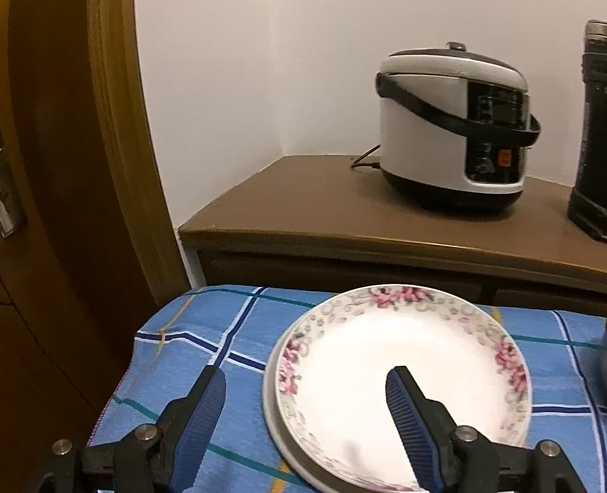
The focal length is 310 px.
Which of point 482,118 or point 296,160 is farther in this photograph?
point 296,160

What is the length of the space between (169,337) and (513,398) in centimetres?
28.2

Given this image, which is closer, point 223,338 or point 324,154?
point 223,338

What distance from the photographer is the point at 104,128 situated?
0.763ft

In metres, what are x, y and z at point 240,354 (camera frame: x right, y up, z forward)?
(-0.051, -0.086, 0.232)

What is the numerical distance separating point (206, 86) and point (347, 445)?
1.457 feet

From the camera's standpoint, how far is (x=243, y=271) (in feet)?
1.209

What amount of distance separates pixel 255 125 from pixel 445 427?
0.561 metres

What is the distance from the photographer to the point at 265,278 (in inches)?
14.21

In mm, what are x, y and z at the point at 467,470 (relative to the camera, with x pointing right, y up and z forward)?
(40, -52, 51)

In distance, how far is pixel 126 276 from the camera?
1.034ft

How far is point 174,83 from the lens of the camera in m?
0.315

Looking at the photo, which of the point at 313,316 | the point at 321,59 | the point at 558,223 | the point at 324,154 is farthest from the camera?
the point at 324,154

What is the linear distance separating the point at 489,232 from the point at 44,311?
601 mm

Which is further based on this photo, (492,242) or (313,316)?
(492,242)

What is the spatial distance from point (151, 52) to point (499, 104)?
0.380 metres

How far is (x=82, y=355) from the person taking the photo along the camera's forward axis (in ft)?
1.279

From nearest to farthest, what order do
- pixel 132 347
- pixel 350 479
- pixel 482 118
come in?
pixel 350 479 < pixel 482 118 < pixel 132 347

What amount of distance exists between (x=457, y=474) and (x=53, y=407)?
53.8 cm

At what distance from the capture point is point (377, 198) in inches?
15.71

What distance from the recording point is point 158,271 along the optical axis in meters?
0.325

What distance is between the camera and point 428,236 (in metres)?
0.296

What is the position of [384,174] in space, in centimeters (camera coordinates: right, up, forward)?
(10.6, 9.8, 39.5)
